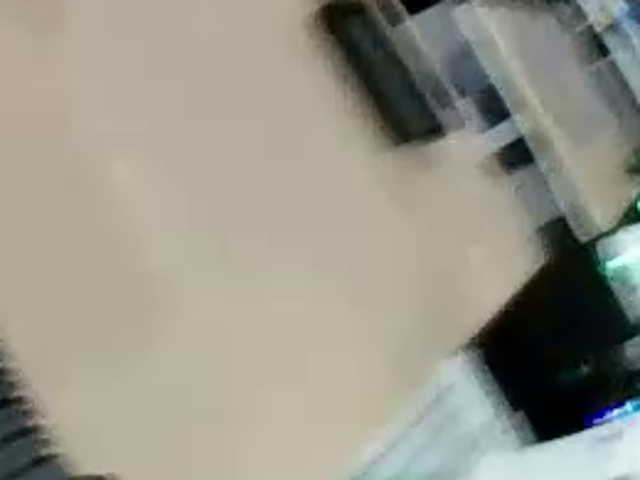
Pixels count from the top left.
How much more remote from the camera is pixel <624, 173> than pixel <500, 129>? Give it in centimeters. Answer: approximately 39.7 centimeters
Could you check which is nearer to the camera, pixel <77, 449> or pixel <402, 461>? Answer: pixel <77, 449>
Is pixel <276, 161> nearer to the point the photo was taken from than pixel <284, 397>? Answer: no
